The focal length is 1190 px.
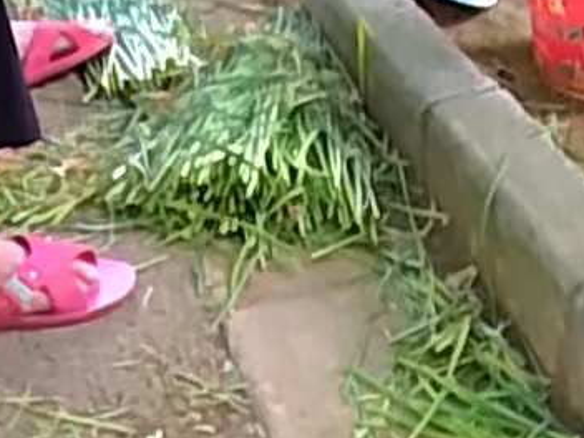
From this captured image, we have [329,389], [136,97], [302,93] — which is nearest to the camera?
[329,389]

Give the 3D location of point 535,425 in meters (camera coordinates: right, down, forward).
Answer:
(0.202, 0.172, 0.987)

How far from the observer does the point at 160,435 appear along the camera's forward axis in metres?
1.013

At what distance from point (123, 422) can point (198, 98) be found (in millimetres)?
473

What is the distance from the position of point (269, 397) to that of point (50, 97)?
0.664m

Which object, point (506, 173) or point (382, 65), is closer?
point (506, 173)

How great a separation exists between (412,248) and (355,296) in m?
0.096

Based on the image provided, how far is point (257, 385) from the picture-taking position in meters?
1.061

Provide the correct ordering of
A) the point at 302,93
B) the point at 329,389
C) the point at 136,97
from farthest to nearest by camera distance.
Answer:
the point at 136,97
the point at 302,93
the point at 329,389

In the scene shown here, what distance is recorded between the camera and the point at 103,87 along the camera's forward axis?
154.3 cm

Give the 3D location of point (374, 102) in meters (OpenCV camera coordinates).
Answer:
(0.097, -0.138, 1.407)

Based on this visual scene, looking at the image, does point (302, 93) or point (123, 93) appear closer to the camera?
point (302, 93)

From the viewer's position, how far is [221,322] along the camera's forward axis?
1143 mm

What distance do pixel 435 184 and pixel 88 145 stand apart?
423 mm

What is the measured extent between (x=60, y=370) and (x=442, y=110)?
458 millimetres

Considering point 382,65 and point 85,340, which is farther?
point 382,65

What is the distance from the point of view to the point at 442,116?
1200 mm

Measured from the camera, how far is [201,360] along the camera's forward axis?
1.095m

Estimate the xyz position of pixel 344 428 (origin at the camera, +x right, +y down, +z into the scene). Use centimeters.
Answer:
(4.5, 18.0, 102.0)

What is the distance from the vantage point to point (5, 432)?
102.4 centimetres

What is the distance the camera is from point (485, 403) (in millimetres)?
1023

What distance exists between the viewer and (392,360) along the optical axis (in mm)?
1075

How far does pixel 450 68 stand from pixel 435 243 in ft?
0.646
